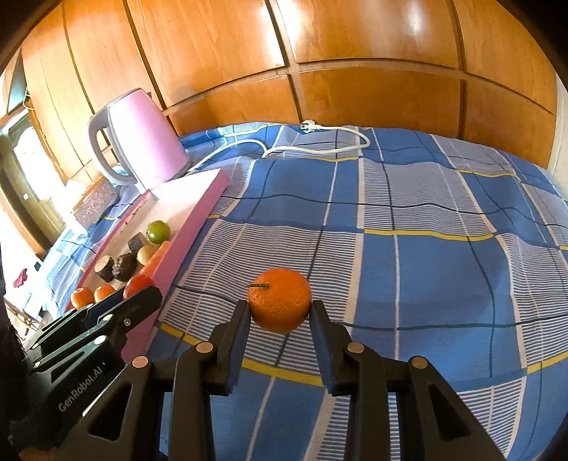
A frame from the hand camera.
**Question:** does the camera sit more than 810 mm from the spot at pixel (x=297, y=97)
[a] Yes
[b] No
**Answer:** b

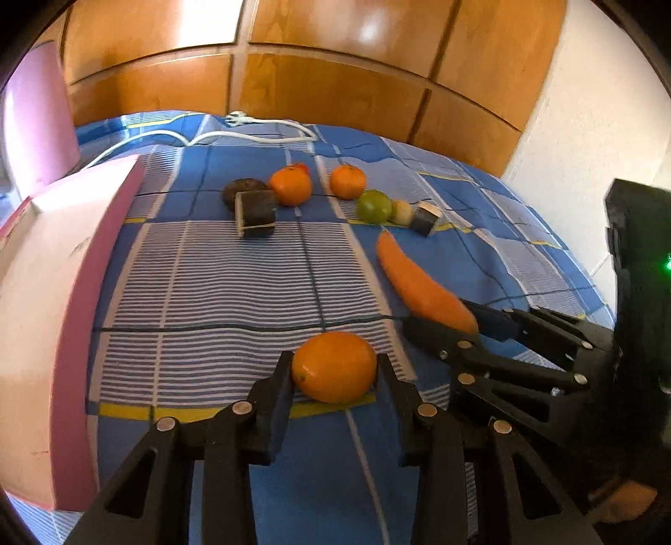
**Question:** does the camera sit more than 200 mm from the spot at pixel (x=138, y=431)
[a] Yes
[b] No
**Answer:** b

